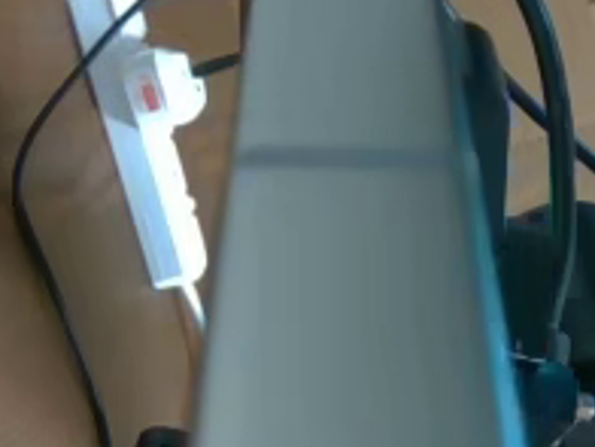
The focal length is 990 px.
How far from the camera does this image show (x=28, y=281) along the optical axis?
0.510 metres

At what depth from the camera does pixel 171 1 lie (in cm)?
87.0

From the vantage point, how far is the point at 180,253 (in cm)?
65.5

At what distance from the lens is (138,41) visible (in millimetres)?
645

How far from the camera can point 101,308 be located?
1.910 feet

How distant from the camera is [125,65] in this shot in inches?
24.88
